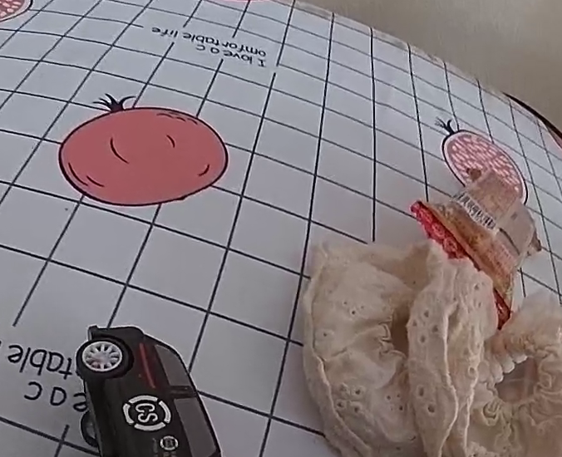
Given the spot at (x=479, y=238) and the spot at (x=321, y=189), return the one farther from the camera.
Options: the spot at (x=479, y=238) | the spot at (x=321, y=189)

the spot at (x=321, y=189)

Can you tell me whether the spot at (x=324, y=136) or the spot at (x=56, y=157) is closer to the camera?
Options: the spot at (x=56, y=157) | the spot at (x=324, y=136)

the spot at (x=56, y=157)

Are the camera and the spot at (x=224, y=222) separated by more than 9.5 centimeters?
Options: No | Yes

Yes

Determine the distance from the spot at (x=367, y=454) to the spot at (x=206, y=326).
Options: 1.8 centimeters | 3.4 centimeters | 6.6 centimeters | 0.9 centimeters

6.6 centimeters

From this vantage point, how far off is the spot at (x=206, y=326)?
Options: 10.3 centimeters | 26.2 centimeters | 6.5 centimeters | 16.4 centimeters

16.4 centimeters

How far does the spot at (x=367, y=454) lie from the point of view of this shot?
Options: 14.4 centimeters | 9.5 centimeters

14.4 centimeters

